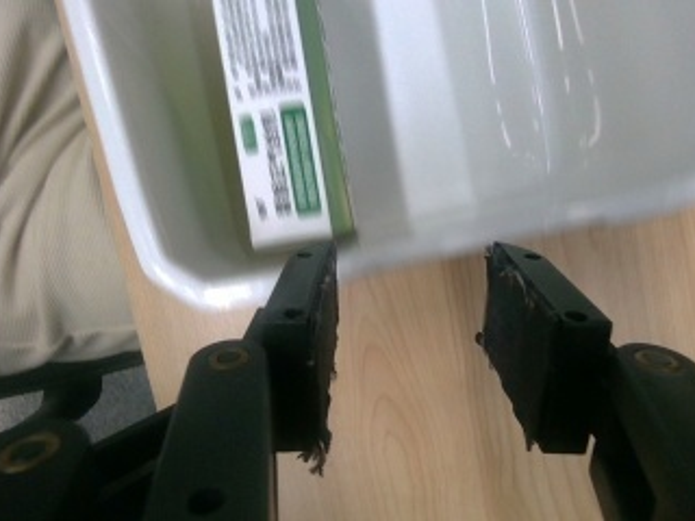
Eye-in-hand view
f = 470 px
Operator: Distance of the spot at pixel (x=77, y=144) from camera < 43 centimetres? Return a boolean.
Robot: true
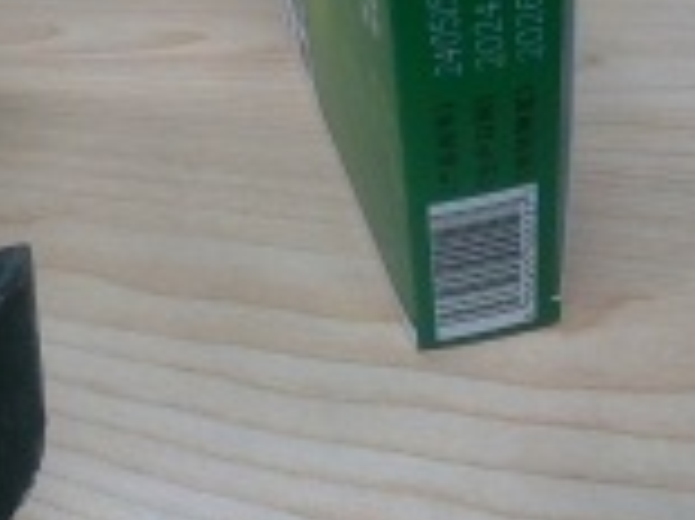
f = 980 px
Operator: Distance of the spot at pixel (x=11, y=186) from camera < 60 centimetres? Return a boolean.
Robot: true
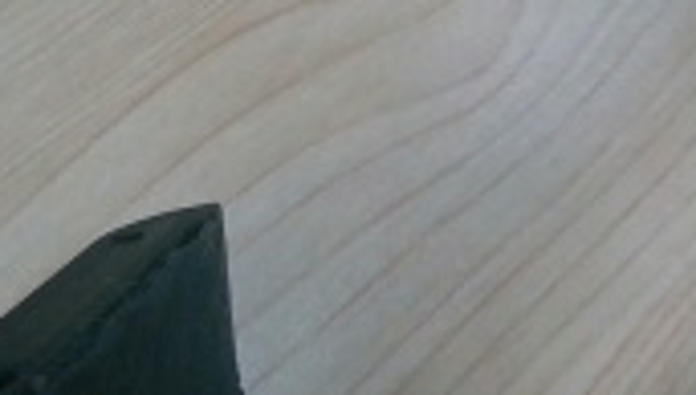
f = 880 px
Operator: Distance of the spot at pixel (x=482, y=221) from camera < 18 centimetres? Return a boolean.
Robot: true
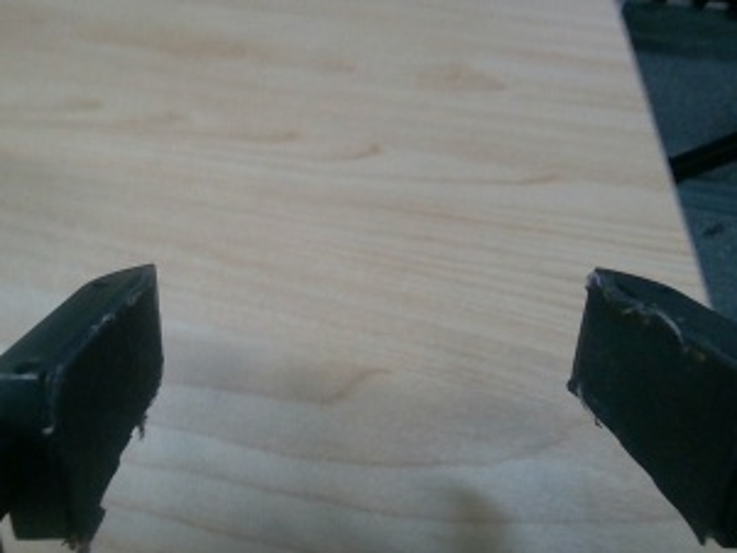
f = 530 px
Operator: Distance of the spot at pixel (x=219, y=449) from camera < 6 centimetres? Return a boolean.
Robot: false
